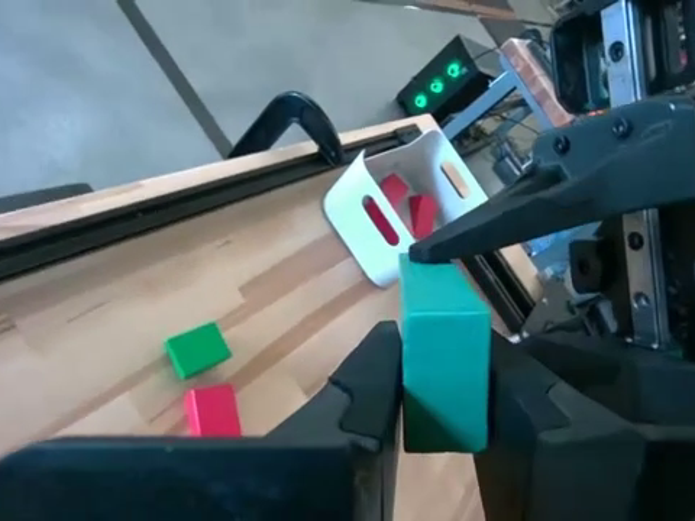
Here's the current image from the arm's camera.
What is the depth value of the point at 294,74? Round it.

210 centimeters.

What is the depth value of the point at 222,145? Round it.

165 centimeters.

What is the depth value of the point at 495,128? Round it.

279 centimeters.

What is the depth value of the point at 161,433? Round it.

32 centimeters.

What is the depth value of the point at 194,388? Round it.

35 centimeters.

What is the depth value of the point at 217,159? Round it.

160 centimeters.

